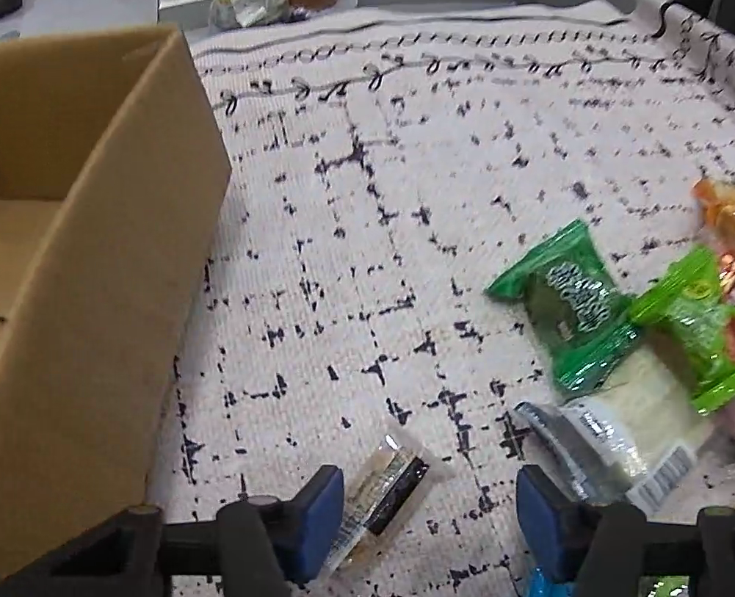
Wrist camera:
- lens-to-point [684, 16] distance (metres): 0.33
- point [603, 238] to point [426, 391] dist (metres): 0.12
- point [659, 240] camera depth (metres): 0.24
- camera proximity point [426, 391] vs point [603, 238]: point [426, 391]
